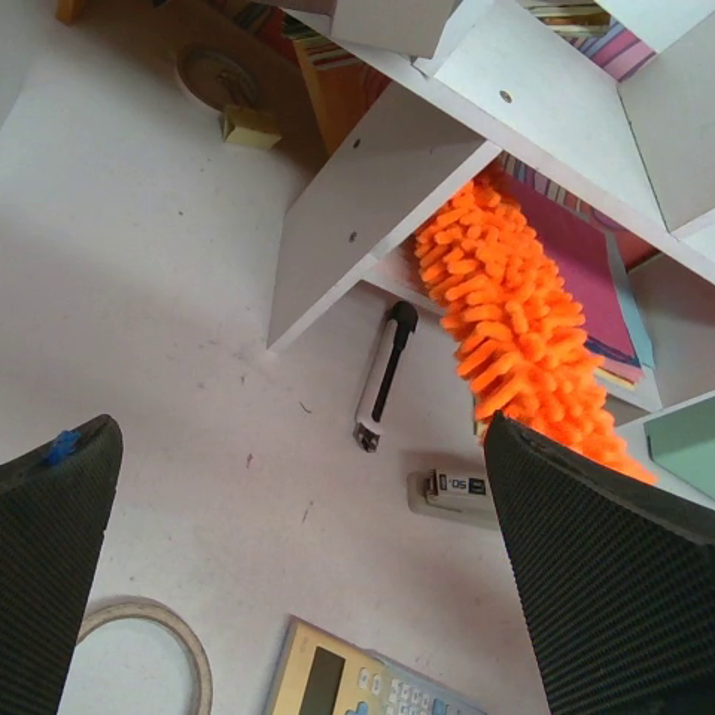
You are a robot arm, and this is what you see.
Left of the end effector or right of it, where's the calculator? Reply in plain English.
Answer:
With respect to the fingers, the calculator is located on the right.
How far back from the lens is the calculator? Reply in plain English.
Answer:
Looking through the camera, the calculator is about 14.1 in away.
